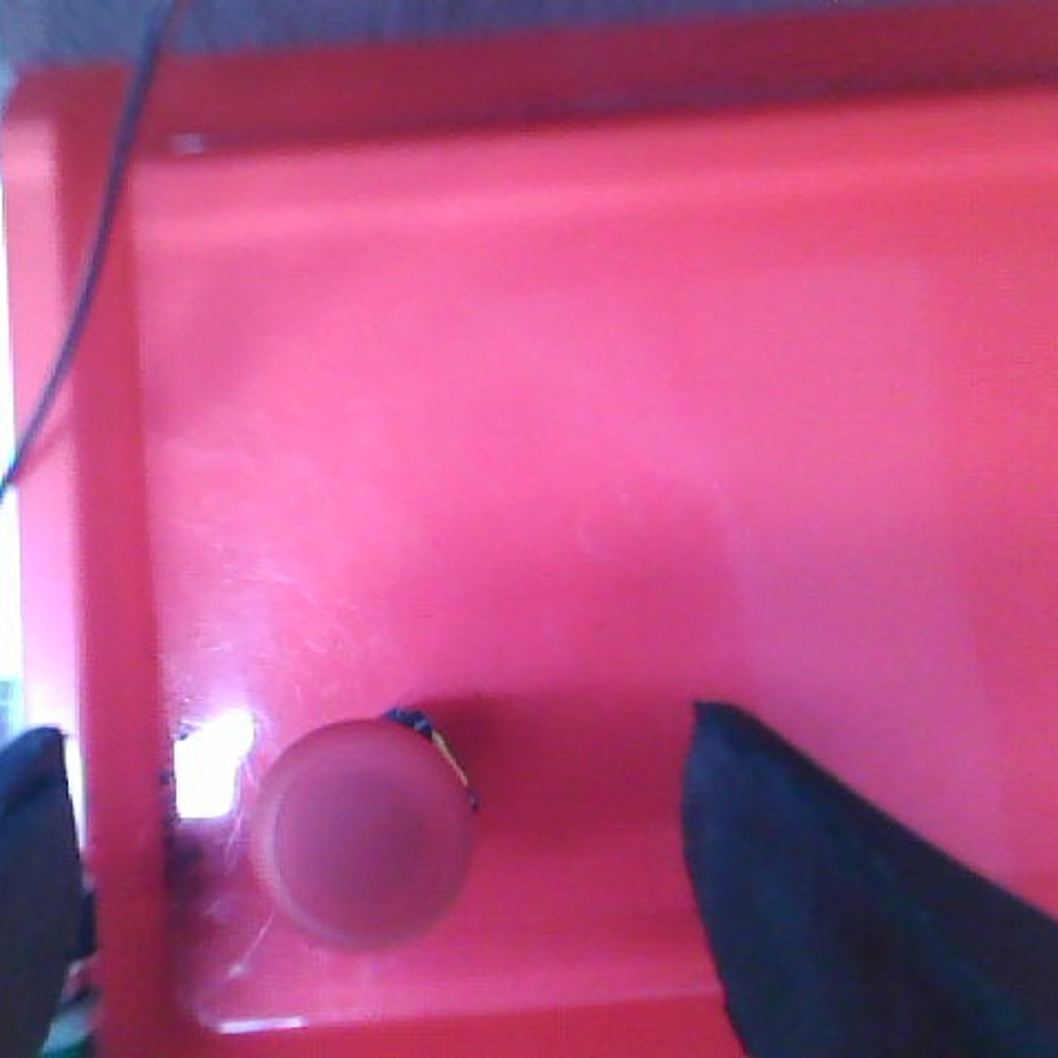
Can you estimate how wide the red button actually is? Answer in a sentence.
The red button measures 0.038 m across.
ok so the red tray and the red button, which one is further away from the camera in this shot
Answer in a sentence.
Ranking the red tray and the red button by depth, the farther comes out as the red tray.
